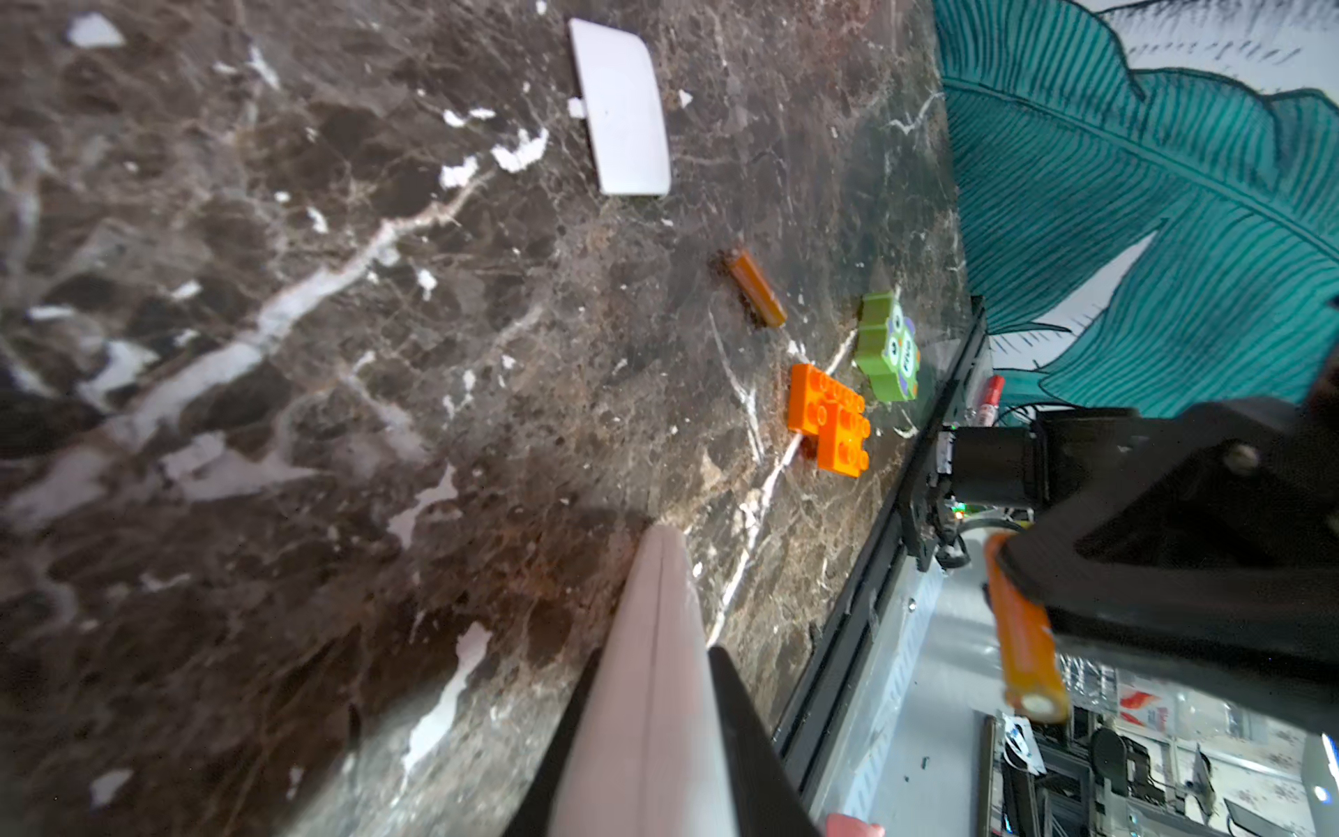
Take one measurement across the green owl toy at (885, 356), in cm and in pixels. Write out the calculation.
Actual size ≈ 7.0 cm
Edges: (879, 293), (891, 402)
Apparent size = sqrt((891 - 879)^2 + (402 - 293)^2) = 110 px
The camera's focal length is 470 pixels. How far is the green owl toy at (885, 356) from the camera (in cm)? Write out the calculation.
Distance = focal length * actual size / apparent size = 470 * 7.0 / 110 = 29.9 cm
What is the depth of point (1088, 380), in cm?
57.7
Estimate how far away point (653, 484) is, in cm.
16.8
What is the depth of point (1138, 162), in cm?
47.3
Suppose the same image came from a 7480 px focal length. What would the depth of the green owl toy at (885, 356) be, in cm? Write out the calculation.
Distance = focal length * actual size / apparent size = 7480 * 7.0 / 110 = 476.0 cm
